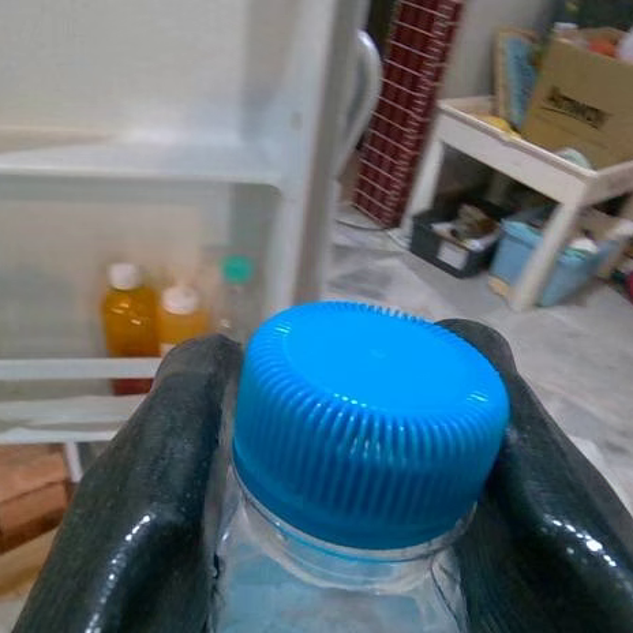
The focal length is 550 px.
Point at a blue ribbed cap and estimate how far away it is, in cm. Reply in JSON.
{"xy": [373, 415], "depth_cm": 5.9}
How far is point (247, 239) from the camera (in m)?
0.589
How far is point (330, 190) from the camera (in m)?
0.531
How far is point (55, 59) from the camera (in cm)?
46.5
